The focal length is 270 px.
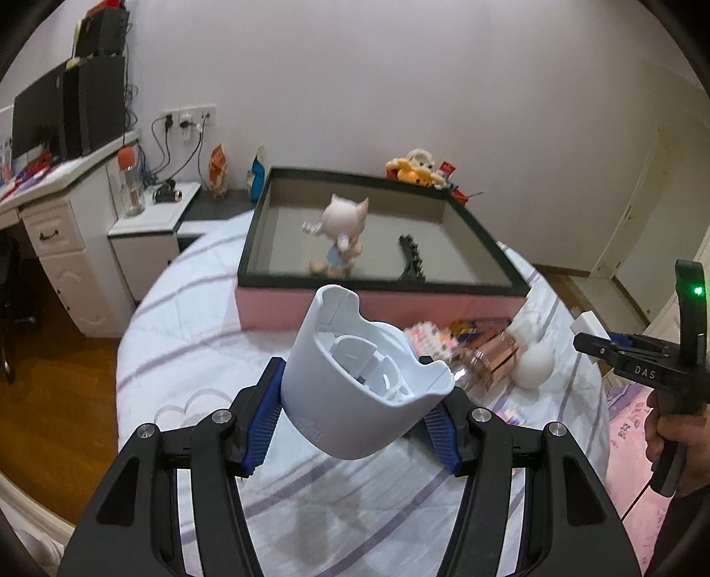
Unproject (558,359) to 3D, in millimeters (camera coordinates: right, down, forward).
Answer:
(254, 82, 252)

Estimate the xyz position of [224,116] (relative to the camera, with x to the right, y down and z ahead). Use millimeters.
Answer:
(-508, -720, 867)

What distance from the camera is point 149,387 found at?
157 millimetres

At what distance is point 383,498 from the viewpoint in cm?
13.9

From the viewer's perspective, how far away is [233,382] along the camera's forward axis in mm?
181

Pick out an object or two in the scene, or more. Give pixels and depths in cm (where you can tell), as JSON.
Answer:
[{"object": "white cat figurine", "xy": [342, 235], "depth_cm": 23.9}, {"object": "pink box", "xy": [377, 311], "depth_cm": 22.4}, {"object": "black hair comb", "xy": [411, 260], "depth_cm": 30.8}, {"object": "white plastic cup-shaped holder", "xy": [355, 377]}]

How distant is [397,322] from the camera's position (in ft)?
0.78

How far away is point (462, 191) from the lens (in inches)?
52.53

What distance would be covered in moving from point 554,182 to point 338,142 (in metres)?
1.46

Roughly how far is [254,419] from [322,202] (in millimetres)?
358

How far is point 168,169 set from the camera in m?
0.94

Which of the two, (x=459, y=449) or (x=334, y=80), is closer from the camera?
(x=459, y=449)

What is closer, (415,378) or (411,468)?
(415,378)

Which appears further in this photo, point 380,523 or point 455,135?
point 455,135

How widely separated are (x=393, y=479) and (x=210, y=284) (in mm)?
232

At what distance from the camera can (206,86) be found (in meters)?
0.75

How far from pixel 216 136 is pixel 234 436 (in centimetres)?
121.7

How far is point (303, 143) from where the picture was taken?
103.6 centimetres
